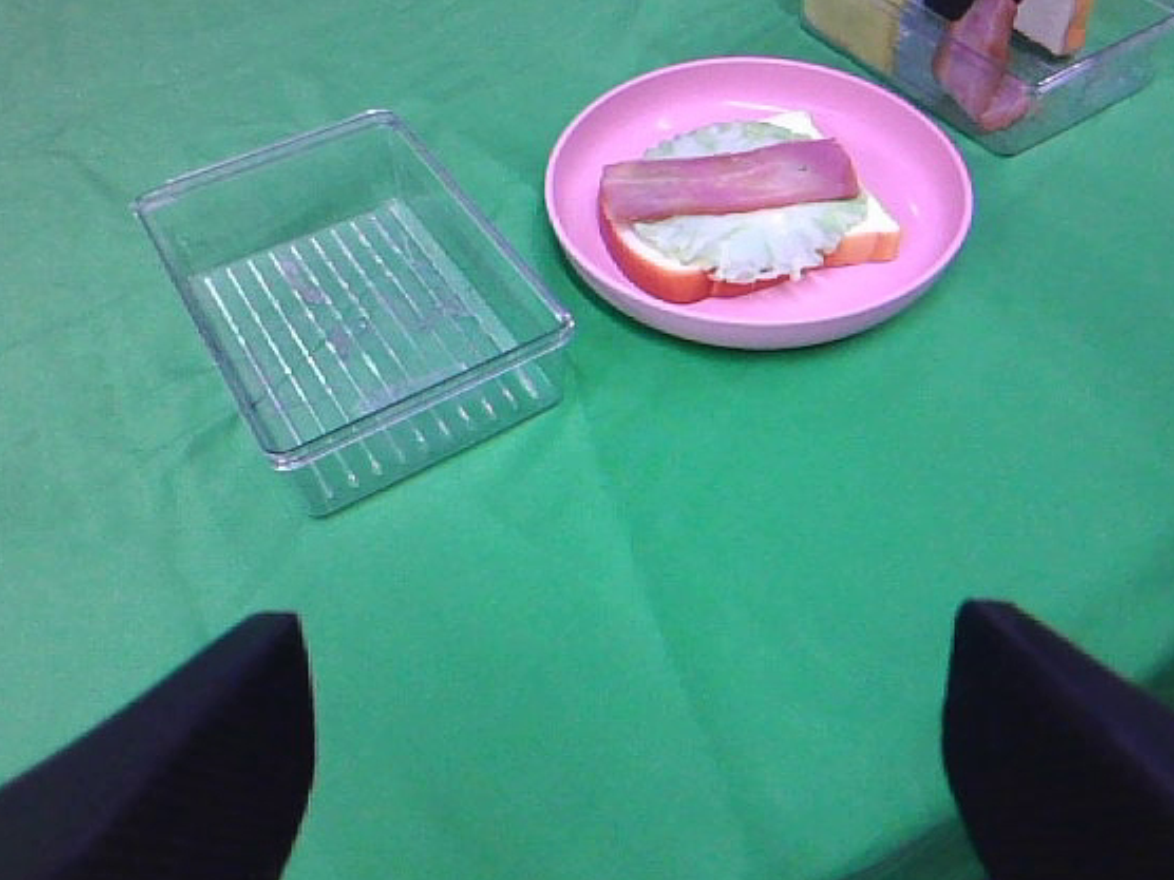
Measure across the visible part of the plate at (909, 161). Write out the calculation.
Physical size ≈ 20.7 cm
Endpoints: (547, 202), (972, 202)
Size in the image = 972 - 547 = 425 px
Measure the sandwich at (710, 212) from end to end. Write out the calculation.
Physical size ≈ 12.9 cm
Endpoints: (605, 238), (857, 178)
Size in the image = sqrt((857 - 605)^2 + (238 - 178)^2) = 259 px
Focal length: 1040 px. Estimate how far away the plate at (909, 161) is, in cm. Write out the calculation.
Depth = focal length * physical size / size in the image = 1040 * 20.7 / 425 = 50.7 cm
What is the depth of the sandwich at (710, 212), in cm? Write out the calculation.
Depth = focal length * physical size / size in the image = 1040 * 12.9 / 259 = 51.8 cm
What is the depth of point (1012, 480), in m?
0.44
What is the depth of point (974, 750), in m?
0.11
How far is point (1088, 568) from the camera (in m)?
0.41
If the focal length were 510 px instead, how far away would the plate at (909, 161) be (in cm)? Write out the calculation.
Depth = focal length * physical size / size in the image = 510 * 20.7 / 425 = 24.8 cm
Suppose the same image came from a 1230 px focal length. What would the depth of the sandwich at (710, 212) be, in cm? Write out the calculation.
Depth = focal length * physical size / size in the image = 1230 * 12.9 / 259 = 61.3 cm
